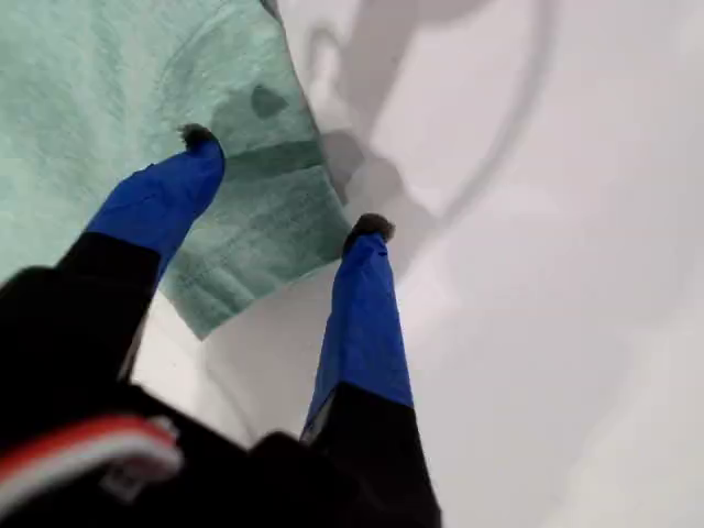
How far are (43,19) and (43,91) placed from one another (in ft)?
0.091

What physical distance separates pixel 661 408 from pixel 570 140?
5.03 inches

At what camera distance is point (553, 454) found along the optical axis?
0.255 meters

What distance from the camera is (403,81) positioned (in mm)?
190

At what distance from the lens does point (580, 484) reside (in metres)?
0.261

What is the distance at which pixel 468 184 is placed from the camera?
202 mm

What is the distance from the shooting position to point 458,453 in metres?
0.266

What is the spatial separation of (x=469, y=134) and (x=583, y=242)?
0.196ft

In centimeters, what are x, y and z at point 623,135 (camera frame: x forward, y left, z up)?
(18.4, -9.3, 4.3)

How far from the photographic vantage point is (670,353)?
220 millimetres

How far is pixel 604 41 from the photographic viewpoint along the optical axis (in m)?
0.172

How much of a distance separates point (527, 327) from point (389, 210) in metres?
0.076

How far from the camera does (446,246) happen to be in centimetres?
21.6

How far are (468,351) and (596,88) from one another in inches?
4.57

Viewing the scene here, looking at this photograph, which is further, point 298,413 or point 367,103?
point 298,413

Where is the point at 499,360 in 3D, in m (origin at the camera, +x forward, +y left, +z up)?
(0.236, -0.066, -0.042)

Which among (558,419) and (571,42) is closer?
(571,42)

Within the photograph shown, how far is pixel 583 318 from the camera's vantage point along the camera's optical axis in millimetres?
219

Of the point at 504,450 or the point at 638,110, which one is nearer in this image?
the point at 638,110

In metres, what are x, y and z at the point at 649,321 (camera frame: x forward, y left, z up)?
(0.215, -0.119, -0.023)

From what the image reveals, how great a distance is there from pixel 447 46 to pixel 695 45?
76 mm
